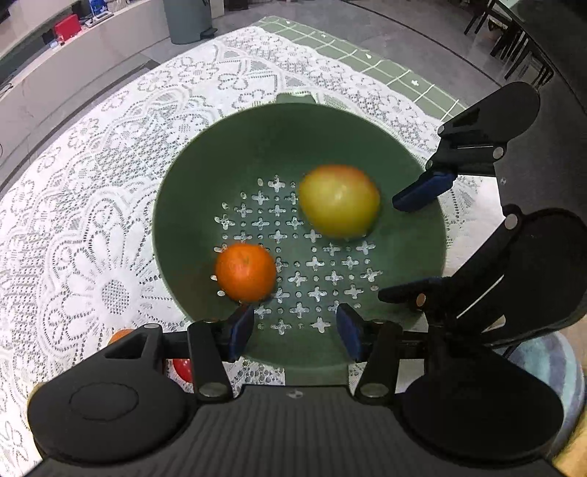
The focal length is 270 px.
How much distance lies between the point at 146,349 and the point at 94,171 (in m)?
0.31

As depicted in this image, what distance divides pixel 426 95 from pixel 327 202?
1.070ft

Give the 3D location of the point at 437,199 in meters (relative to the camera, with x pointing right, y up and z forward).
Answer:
(0.102, 0.033, 0.177)

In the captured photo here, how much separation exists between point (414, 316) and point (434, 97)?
15.41 inches

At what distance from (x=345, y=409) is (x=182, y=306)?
0.366 ft

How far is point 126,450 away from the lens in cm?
3.4

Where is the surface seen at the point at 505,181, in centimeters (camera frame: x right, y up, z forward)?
(9.7, 2.9, 9.5)

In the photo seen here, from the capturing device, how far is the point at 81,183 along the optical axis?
0.26 metres

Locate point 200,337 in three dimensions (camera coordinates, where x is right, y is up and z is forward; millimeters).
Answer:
(-34, -33, 91)

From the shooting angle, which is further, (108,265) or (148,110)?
(148,110)

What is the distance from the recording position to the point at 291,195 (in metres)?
0.27

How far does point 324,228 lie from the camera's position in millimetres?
211

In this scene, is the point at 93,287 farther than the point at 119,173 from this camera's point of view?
No

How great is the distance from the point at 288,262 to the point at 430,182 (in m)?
0.14

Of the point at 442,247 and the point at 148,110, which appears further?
the point at 148,110

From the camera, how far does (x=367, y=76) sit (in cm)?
36.3

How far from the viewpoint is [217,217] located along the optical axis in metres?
0.24

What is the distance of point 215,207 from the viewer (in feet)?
0.77

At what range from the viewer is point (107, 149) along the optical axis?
0.926ft

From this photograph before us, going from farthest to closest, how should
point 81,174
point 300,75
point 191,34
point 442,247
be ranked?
1. point 191,34
2. point 300,75
3. point 81,174
4. point 442,247

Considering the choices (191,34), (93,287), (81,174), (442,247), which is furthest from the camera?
(191,34)

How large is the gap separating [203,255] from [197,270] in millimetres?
23

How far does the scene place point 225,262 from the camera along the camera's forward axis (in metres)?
0.20
